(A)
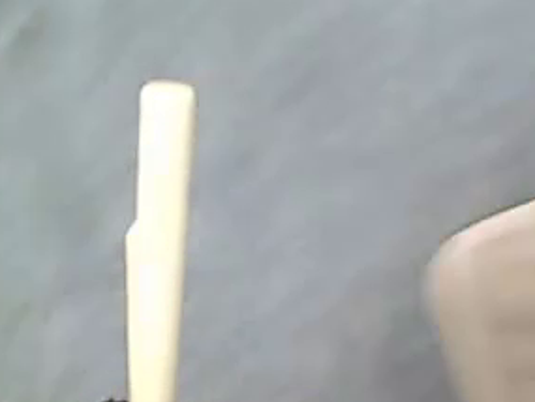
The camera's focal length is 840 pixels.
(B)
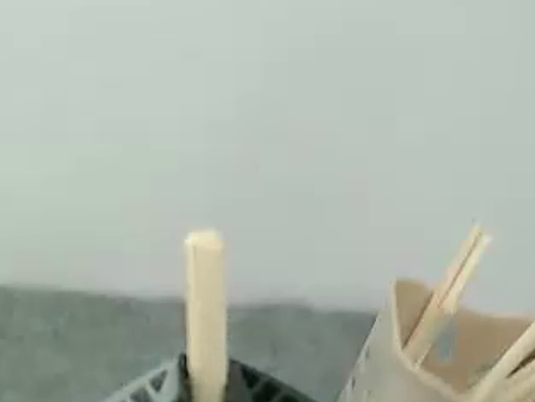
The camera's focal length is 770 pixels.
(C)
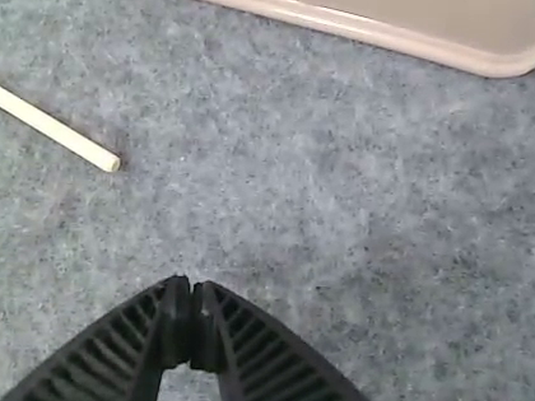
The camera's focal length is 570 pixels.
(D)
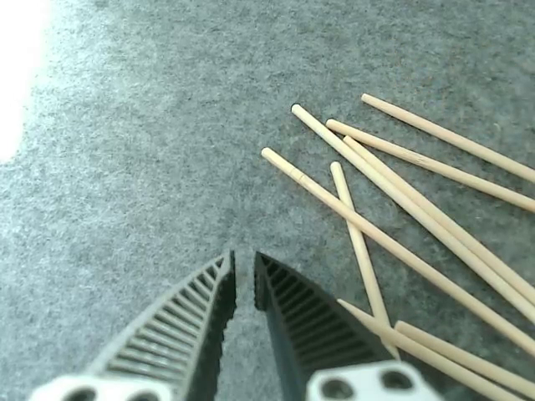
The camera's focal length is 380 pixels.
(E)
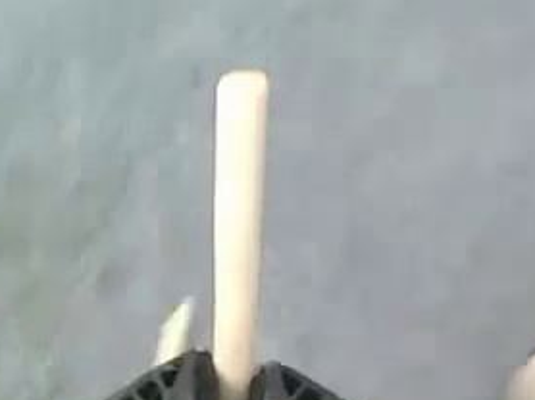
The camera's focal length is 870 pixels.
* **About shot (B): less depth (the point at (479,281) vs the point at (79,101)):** the point at (79,101)
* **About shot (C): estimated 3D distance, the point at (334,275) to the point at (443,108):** 6 centimeters
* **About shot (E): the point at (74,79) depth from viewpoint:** 33 centimeters
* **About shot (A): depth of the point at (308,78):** 28 centimeters
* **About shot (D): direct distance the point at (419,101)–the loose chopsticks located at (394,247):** 9 centimeters
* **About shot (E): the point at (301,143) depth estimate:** 32 centimeters
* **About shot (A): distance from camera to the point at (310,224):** 28 centimeters
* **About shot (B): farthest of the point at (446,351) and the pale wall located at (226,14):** the pale wall located at (226,14)
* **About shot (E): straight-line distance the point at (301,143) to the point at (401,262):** 6 centimeters
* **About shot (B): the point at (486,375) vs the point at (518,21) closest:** the point at (486,375)
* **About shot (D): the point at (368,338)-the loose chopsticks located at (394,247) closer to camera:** the point at (368,338)
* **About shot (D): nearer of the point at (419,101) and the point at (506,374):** the point at (506,374)
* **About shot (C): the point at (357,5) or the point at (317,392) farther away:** the point at (357,5)
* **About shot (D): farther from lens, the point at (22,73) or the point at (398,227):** the point at (22,73)
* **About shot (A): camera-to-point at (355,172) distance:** 28 centimeters
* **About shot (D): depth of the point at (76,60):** 24 centimeters
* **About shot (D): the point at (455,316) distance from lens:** 17 centimeters
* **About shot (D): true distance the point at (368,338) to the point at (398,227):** 11 centimeters
